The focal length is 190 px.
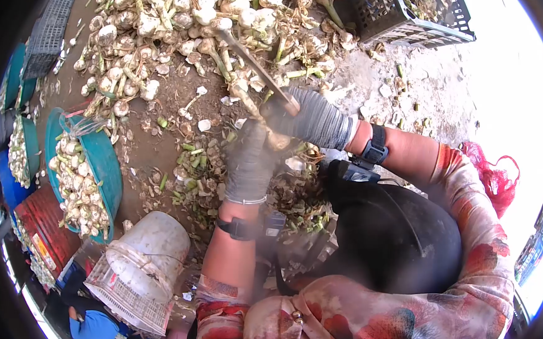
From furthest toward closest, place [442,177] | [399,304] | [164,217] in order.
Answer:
1. [164,217]
2. [442,177]
3. [399,304]

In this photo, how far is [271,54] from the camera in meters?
0.417

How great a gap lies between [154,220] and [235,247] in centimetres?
45.3

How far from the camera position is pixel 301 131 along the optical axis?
0.262 metres

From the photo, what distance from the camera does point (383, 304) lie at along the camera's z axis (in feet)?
0.391

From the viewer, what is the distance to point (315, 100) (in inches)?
9.86

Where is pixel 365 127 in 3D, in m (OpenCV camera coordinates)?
(0.133, -0.060, 0.246)

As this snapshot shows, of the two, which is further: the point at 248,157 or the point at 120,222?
the point at 120,222

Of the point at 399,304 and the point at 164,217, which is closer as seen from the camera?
the point at 399,304

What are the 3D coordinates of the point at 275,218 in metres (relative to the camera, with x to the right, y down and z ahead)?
(0.005, 0.076, 0.290)

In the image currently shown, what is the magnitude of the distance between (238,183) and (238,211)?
1.81 inches

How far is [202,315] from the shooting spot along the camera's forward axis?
0.762ft

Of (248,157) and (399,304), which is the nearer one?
(399,304)

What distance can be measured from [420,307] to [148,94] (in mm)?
648

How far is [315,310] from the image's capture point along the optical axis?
16.7 centimetres

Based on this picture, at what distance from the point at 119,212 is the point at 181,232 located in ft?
1.096

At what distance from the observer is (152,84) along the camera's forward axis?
410 millimetres

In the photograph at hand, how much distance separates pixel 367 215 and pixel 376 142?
10.5cm

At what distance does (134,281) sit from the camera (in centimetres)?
48.0

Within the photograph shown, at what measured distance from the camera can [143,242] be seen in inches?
17.52

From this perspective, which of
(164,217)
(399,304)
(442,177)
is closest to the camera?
(399,304)

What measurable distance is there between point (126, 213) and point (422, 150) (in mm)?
960

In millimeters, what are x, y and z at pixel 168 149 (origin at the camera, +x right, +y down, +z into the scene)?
(-312, -62, 517)
